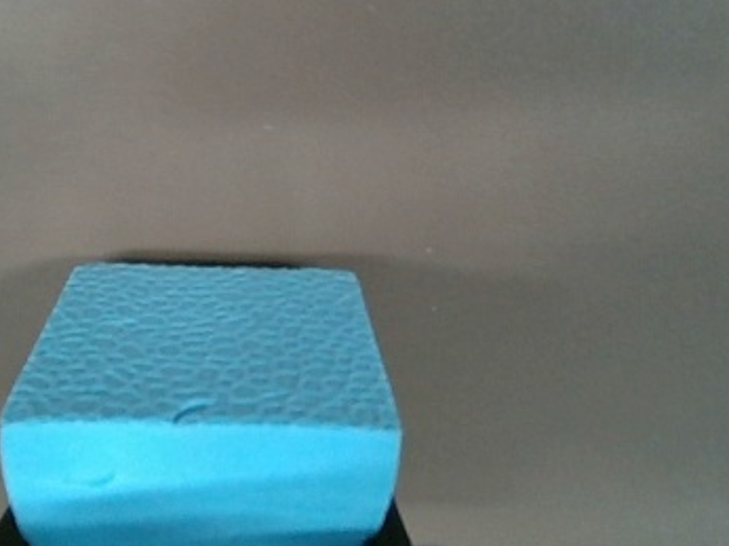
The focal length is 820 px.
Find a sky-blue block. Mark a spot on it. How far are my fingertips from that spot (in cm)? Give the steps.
Where the fingertips would meet: at (214, 504), depth ≈ 16.4 cm
Sky-blue block: at (201, 420), depth ≈ 11.9 cm
Forward = object depth - fingertip depth = 11.9 - 16.4 = -4.5 cm
Right of the fingertips ≈ 0.1 cm
Down from the fingertips ≈ -2.9 cm
Total distance = √(forward² + right² + down²) = √((-4.5)² + 0.1² + (-2.9)²) = 5.4 cm
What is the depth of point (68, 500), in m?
0.121
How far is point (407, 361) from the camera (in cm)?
19.7
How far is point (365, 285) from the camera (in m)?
0.190
